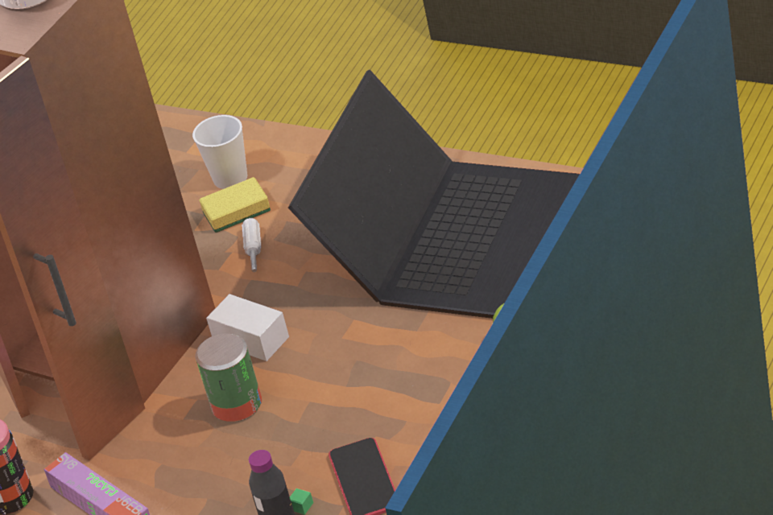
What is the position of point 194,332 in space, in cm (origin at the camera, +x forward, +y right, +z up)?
(372.3, -28.3, -11.1)

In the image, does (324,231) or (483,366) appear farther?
(324,231)

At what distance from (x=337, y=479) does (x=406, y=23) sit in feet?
7.16

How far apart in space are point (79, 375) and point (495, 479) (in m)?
0.72

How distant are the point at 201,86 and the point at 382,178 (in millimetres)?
1699

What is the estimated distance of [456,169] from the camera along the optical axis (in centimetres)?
390.6

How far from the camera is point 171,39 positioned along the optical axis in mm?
5584

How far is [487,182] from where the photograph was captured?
12.688ft

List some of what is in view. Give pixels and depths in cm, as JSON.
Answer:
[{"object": "cube", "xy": [301, 500], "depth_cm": 340.8}, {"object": "screwdriver", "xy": [251, 241], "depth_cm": 384.2}]

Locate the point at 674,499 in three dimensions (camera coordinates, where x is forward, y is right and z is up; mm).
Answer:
(3686, 420, -353)

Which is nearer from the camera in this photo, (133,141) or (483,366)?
(483,366)

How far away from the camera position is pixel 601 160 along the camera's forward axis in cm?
320.8

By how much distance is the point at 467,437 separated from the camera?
2.94m

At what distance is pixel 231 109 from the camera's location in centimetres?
535.1

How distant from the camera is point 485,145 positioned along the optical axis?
510.5 centimetres

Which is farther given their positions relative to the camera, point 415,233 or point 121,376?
point 415,233

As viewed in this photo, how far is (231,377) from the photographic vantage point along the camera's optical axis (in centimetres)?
352.4

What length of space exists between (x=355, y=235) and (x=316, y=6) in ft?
6.37
